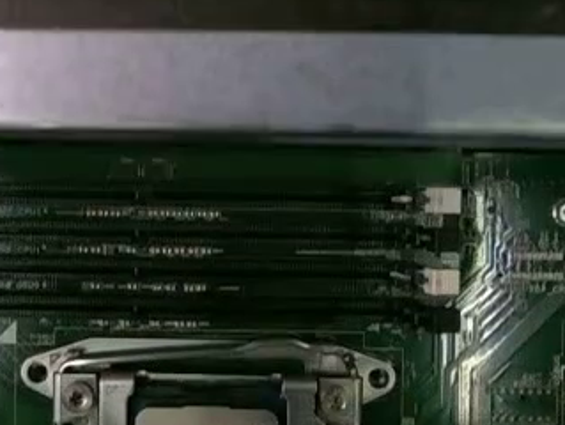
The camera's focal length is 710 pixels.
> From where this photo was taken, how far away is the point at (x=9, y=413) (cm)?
approximately 19.2 cm
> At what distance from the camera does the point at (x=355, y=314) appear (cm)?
approximately 19.7 cm
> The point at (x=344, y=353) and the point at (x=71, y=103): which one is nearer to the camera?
the point at (x=71, y=103)
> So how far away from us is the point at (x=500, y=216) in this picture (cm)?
approximately 20.2 cm
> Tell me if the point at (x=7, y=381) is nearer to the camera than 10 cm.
no
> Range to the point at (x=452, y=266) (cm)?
approximately 18.5 cm
